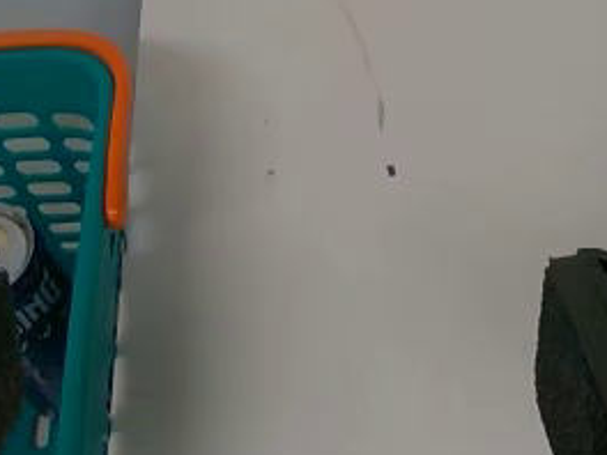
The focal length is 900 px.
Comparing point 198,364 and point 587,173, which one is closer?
point 198,364

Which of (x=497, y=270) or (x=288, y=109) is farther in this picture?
(x=288, y=109)

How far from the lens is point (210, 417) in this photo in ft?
1.235

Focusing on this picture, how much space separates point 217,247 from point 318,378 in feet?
0.265

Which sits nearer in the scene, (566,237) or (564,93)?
(566,237)

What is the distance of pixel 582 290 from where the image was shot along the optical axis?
0.356 ft

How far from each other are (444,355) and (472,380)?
0.62 inches

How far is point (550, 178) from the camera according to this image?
16.43 inches

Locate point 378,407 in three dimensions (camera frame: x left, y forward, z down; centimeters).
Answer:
(-3.1, 37.0, 7.4)

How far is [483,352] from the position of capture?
377 millimetres

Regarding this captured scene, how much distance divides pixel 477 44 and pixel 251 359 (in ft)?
0.668

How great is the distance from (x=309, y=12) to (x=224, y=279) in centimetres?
16.5

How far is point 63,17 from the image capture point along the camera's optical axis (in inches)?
24.83

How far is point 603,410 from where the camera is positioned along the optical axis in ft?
0.298

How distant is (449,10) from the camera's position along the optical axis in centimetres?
47.7

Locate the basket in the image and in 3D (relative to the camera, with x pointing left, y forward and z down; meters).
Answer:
[120, 111], at (0.078, 0.386, -0.050)

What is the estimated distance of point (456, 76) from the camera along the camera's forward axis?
45.4cm

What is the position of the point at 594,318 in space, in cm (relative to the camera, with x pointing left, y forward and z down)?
(-3.4, 10.4, 1.1)
